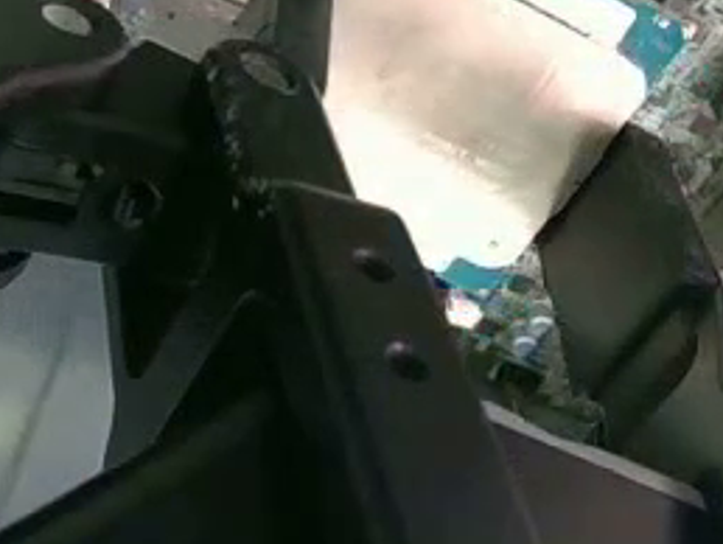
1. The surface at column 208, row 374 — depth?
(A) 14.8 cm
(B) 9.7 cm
(B) 9.7 cm
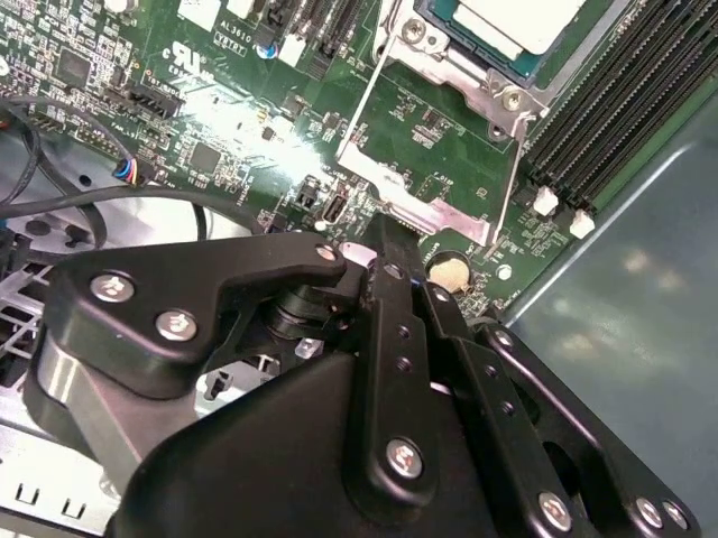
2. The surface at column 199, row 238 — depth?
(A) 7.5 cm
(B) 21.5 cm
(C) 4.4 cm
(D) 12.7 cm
(B) 21.5 cm
